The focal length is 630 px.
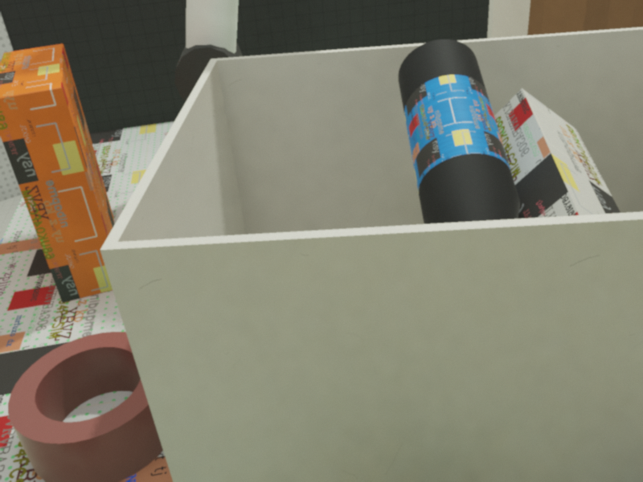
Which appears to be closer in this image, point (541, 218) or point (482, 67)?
point (541, 218)

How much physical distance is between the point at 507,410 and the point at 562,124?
9.52 inches

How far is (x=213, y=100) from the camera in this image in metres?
0.51

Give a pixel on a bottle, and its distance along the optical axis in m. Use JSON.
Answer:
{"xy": [454, 136], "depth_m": 0.397}

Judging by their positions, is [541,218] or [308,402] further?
[308,402]

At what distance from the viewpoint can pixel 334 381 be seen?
326mm

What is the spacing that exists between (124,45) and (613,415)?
0.88 metres

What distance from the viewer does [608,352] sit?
1.024 ft

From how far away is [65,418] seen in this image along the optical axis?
0.50 meters

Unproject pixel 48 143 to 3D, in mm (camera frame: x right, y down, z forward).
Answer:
(-239, -85, 552)

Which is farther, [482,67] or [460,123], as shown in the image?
[482,67]

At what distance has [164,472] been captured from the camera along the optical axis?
0.45 m

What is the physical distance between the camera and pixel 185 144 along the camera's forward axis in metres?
0.42

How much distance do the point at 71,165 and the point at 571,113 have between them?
445 mm

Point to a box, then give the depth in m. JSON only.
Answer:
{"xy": [56, 167], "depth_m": 0.565}

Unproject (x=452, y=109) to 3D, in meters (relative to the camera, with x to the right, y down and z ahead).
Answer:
(0.085, -0.086, 0.411)

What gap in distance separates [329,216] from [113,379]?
0.802 feet

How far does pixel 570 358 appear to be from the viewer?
1.033ft

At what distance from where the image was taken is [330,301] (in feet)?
0.98
